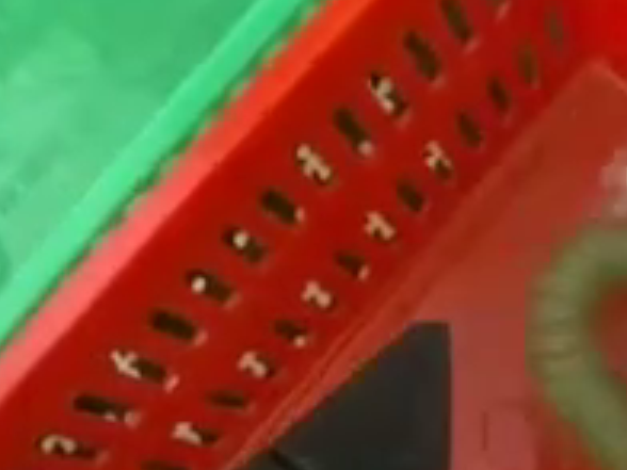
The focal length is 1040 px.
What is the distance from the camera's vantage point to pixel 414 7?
0.13 meters

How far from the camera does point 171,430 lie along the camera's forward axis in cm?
15.6

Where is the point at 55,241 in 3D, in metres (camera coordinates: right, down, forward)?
(-0.030, 0.001, 0.128)

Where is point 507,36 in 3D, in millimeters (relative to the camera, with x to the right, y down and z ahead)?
(29, -29, 149)

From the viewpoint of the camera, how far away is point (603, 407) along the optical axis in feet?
0.48

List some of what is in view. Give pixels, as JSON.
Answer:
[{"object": "small green ring", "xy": [619, 324]}]

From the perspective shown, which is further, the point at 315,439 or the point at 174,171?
the point at 174,171

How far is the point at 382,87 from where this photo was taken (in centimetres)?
13.9

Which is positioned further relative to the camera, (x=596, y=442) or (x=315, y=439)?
(x=596, y=442)

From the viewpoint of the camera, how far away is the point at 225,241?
13.6 cm

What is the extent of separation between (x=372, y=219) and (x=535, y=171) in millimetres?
30

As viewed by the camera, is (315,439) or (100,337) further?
(100,337)

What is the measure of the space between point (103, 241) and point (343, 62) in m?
0.04

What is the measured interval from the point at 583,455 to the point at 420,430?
8.7cm

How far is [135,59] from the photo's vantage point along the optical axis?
7.77 inches

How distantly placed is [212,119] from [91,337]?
0.03 m

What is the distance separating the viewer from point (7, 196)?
0.20 m

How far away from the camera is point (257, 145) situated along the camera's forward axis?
0.13m
